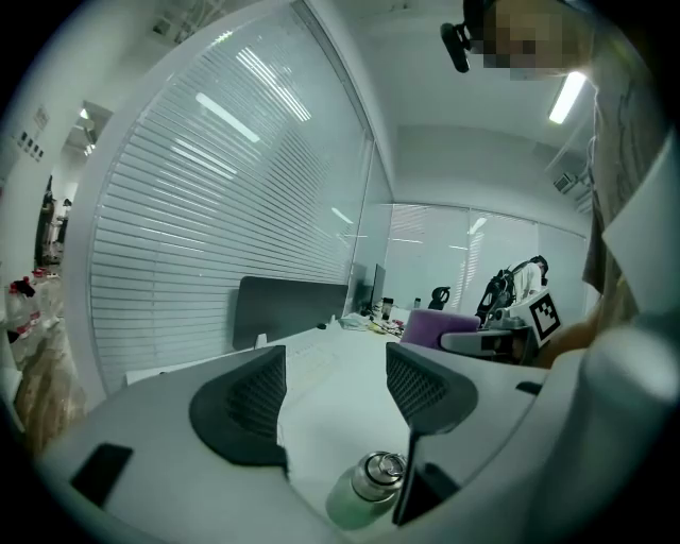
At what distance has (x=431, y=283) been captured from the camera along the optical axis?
6.722 ft

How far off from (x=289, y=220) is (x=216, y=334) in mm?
469

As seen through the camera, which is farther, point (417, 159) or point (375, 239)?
point (417, 159)

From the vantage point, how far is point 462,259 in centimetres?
191.7

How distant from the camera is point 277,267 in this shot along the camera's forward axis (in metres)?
0.59

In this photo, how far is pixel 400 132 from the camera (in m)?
2.42

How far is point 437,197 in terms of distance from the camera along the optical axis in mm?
2098

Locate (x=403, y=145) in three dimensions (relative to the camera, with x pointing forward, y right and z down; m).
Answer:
(2.377, 1.167, -2.280)

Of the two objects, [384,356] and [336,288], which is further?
[336,288]

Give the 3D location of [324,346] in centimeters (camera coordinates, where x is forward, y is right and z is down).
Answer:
(63.7, -6.1, 32.6)

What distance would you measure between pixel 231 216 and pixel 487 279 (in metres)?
2.71

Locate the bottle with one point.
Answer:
(367, 491)

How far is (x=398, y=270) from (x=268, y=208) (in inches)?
82.38

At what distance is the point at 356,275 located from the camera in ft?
4.35

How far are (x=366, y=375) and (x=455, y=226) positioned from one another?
95.54 inches

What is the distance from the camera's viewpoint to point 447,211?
207.0cm

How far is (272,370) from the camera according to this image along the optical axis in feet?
0.24

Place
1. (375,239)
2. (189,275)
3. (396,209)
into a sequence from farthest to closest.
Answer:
(396,209) → (375,239) → (189,275)
